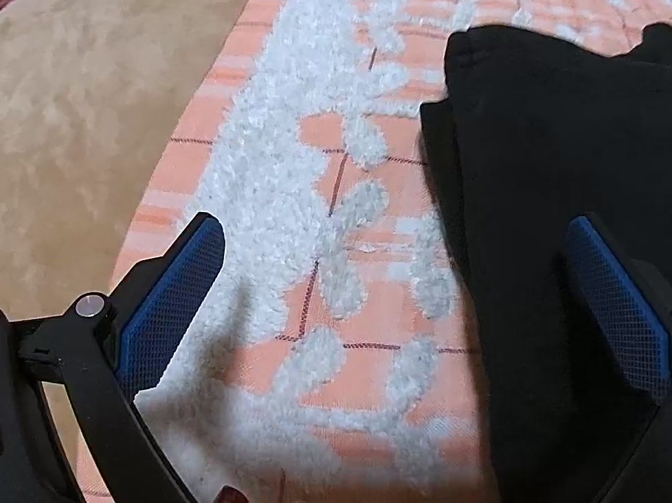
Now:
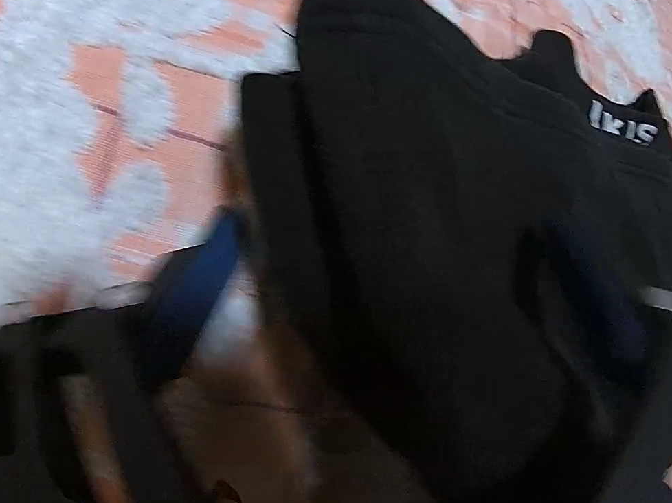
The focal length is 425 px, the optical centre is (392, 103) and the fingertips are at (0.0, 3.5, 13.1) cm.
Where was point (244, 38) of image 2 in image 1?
[425, 89]
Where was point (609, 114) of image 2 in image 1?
out of view
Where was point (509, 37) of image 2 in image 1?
[625, 41]
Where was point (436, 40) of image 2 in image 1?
[539, 55]
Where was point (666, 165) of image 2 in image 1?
out of view
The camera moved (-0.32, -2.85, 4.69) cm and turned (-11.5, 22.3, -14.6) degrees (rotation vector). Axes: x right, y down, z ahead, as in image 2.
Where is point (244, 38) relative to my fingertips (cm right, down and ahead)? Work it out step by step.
Same point in image 1: (425, 89)
Lens distortion: small
Corrected for the turn = (425, 89) rotated by (11.5, -22.3, 14.6) degrees = (269, -14)
Shift in y = -14 − 38 = -52 px
Pixels from centre = -14 − 103 = -117 px
Depth = (focal length × move down − pixels from centre × move ahead) / shift = (425 × (-2.85) − (-117) × 4.69) / (-52) = (-1211.25 − (-548.73)) / (-52) = -662.52 / (-52) = 12.7 cm
Right of the camera ≈ -4.7 cm
Down from the camera ≈ -2.1 cm
Offset = (right, down, depth) − fingertips = (-4.7, -2.1, 12.7) − (0.0, 3.5, 13.1) = (-4.7, -5.6, -0.4) cm
Between the fingers? no
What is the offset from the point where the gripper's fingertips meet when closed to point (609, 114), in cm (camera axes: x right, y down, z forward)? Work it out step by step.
Same point in image 1: out of view, so can't triangulate
Estimated depth ≈ 22.7 cm
Right of the camera ≈ 12.8 cm
Down from the camera ≈ 0.7 cm
Offset = (right, down, depth) − fingertips = (12.8, 0.7, 22.7) − (0.0, 3.5, 13.1) = (12.8, -2.8, 9.6) cm
Between the fingers? no
